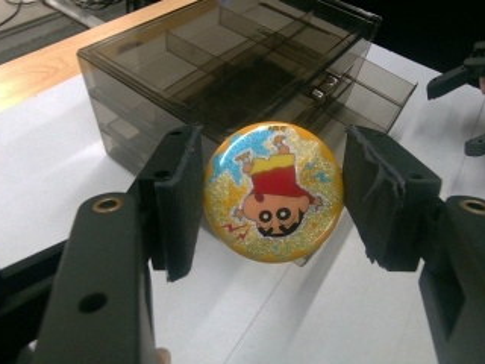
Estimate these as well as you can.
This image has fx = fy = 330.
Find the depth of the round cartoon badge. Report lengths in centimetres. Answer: roughly 9.3 centimetres
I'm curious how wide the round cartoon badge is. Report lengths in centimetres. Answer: roughly 3.8 centimetres
